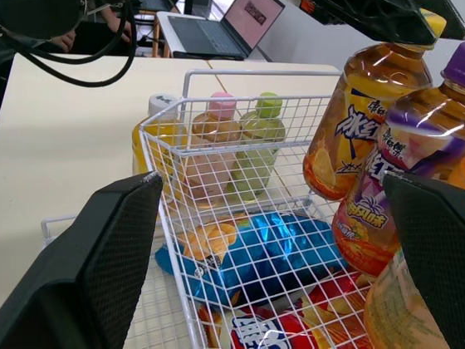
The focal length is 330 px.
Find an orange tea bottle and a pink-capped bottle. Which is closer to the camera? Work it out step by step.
Orange tea bottle: at (384, 72), depth ~ 22.6 cm
Pink-capped bottle: at (213, 129), depth ~ 38.0 cm
Depths: 22.6 < 38.0
Closer to the camera: orange tea bottle
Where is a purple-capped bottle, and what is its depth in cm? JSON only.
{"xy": [435, 125], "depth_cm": 17.8}
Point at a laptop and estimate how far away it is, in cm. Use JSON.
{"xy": [232, 37], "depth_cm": 131.5}
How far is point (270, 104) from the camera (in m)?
0.398
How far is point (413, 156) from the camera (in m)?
0.186
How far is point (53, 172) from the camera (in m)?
0.429
